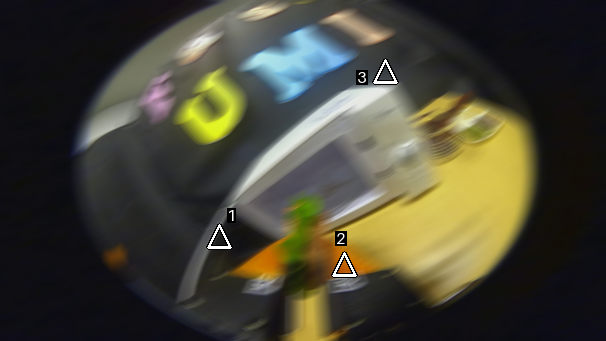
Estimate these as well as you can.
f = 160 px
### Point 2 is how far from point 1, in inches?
About 8.6 inches.

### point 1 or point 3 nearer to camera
The closer one is point 1.

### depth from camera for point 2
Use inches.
I'd estimate 3.3 inches.

